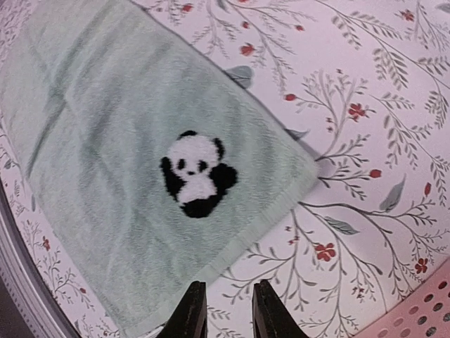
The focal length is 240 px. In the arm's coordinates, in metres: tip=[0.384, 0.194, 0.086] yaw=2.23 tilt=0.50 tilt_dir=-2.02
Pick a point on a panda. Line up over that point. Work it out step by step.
Panda: pixel (197, 172)
Where the gripper would land: (254, 237)
Gap right in the picture ≈ -0.044 m
Gap up in the picture ≈ 0.049 m
Picture right, in the arm's axes = (cos(yaw), sin(yaw)) = (cos(2.23), sin(2.23)) = (-0.612, 0.790)
Picture up, in the arm's axes = (-sin(yaw), cos(yaw)) = (-0.790, -0.612)
Move = gap right × picture right + gap up × picture up = -0.044 × (-0.612, 0.790) + 0.049 × (-0.790, -0.612) = (-0.012, -0.065) m
Target = tip + move = (0.384, 0.194) + (-0.012, -0.065) = (0.372, 0.129) m
Distance to move = √((-0.012)² + (-0.065)²) = 0.066 m
Lined up already (within 0.02 m)? 0.066 ≥ 0.02, so no
